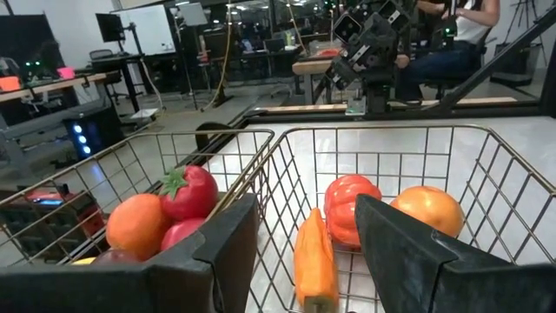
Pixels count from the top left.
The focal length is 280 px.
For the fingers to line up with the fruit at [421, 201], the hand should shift 130 millimeters right.
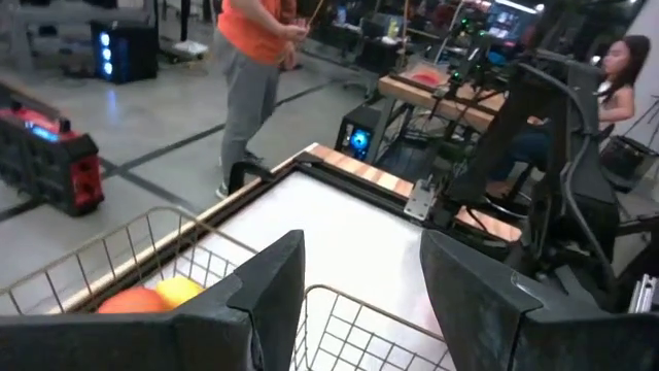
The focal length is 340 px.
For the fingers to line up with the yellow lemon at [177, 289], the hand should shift 208 millimeters left.
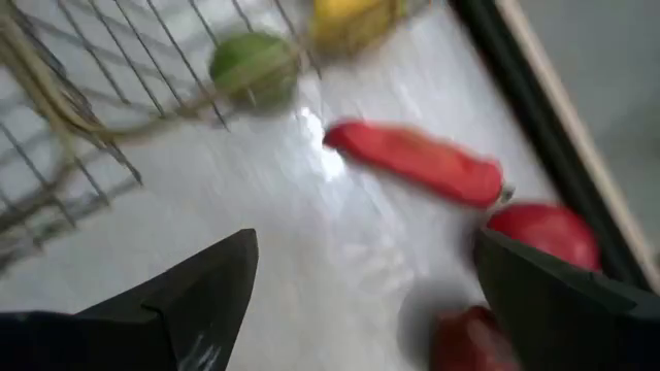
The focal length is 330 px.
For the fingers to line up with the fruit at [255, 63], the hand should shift 59 millimeters left.
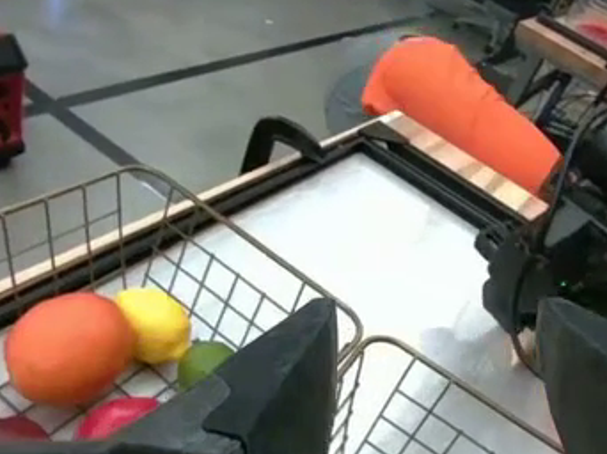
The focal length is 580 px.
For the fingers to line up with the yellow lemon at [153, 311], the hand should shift 189 millimeters left.
